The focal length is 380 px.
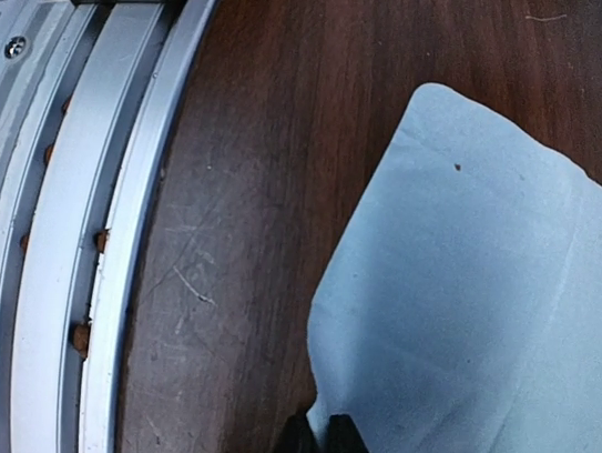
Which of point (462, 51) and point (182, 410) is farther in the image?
point (462, 51)

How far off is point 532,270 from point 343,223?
0.064 m

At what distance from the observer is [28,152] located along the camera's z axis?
10.3 cm

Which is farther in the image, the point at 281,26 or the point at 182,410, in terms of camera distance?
the point at 281,26

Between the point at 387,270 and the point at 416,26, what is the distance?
3.46 inches

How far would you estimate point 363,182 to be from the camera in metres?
0.107

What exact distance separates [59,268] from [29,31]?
0.098 m

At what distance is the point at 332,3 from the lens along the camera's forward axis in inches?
4.67

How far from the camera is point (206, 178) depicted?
0.105 metres

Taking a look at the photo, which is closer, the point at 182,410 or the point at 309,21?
the point at 182,410

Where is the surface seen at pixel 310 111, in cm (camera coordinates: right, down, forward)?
(0.3, -3.5, 11.0)

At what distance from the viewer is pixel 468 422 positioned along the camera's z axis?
0.095 metres

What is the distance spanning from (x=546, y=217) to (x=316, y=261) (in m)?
0.079

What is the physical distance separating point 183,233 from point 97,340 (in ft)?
0.136

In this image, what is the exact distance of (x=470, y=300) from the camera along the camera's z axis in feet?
0.333

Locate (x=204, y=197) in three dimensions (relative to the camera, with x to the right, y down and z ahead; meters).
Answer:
(-0.027, -0.008, 0.104)

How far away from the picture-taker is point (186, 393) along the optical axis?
0.095m

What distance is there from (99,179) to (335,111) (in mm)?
75

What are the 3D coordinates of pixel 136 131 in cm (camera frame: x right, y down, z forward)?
(-5.1, -2.9, 10.7)

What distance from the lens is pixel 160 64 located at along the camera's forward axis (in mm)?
111

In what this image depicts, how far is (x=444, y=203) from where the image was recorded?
106mm
